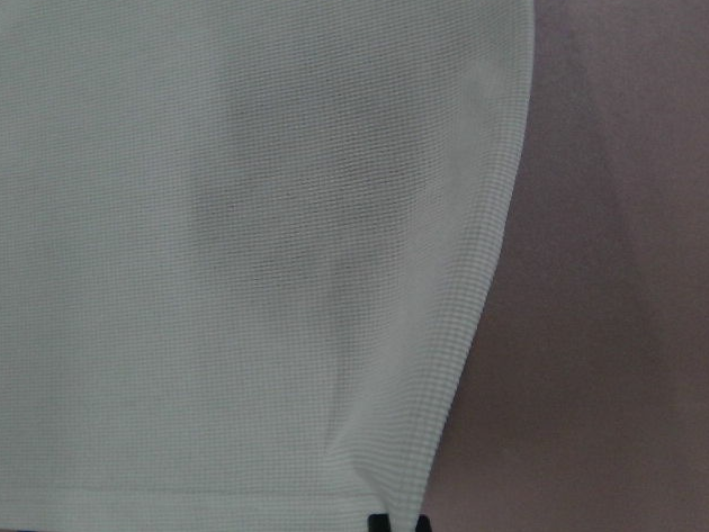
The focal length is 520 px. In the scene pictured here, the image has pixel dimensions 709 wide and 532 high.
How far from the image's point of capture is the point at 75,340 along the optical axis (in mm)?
246

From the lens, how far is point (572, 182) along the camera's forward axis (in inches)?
8.17

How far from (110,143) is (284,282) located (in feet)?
0.363

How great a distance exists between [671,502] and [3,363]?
0.298 metres

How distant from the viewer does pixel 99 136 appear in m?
0.250

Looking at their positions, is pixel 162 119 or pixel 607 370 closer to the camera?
pixel 607 370

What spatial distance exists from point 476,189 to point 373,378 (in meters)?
0.083

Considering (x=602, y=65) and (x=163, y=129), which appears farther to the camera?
(x=163, y=129)

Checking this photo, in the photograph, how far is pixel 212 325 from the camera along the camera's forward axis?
231 mm

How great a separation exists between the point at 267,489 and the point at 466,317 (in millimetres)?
116

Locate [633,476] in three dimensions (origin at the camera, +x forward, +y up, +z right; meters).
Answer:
(0.197, -0.080, 0.105)

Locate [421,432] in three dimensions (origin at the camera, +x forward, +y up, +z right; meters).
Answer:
(0.157, -0.050, 0.020)

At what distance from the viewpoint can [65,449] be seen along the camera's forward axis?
24.2 centimetres

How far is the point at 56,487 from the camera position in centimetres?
24.2

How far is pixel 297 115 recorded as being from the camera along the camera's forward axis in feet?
0.758

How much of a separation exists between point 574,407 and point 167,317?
0.579ft

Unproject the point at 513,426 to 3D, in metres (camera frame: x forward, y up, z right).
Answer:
(0.206, -0.064, 0.063)

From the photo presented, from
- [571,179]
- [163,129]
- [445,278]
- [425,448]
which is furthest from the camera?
[163,129]

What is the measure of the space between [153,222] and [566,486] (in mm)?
208

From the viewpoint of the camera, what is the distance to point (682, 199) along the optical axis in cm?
19.9

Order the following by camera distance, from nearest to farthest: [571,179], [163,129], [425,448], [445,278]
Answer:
[425,448], [445,278], [571,179], [163,129]

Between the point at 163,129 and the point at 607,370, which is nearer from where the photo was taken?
the point at 607,370

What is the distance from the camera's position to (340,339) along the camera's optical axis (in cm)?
21.9
